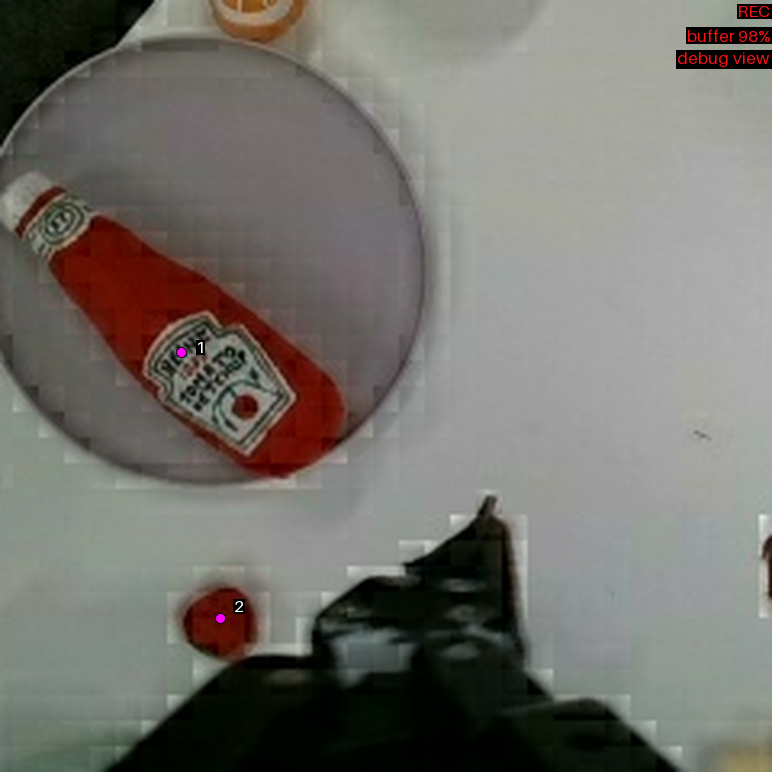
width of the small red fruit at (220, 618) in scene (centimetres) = 4
